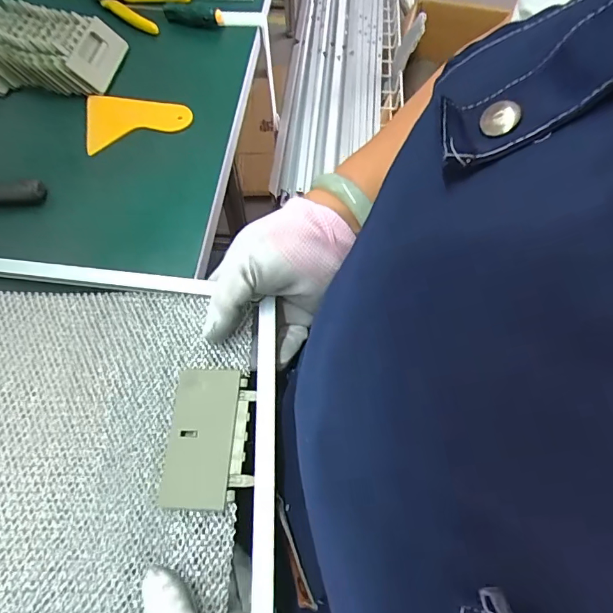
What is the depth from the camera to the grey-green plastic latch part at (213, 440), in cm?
28.3
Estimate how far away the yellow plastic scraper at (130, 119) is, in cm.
44.9
